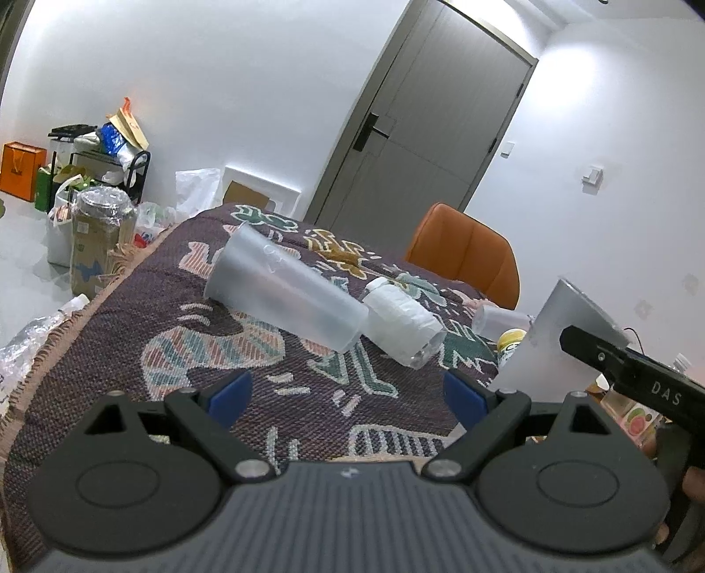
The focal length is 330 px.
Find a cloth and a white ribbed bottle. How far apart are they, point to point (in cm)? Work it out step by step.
Cloth: at (132, 335), depth ~ 22.5 cm
White ribbed bottle: at (403, 324), depth ~ 34.8 cm
Offset across the image ~ 23.6 cm
Depth offset = 34.8 - 22.5 = 12.3 cm
Distance = sqrt(offset across the image**2 + depth offset**2) = sqrt(23.6**2 + 12.3**2) = 26.6 cm
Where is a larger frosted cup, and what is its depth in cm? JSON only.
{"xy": [282, 295], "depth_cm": 30.6}
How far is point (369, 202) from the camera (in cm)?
186.5
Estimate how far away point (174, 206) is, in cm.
167.1
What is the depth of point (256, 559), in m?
0.036
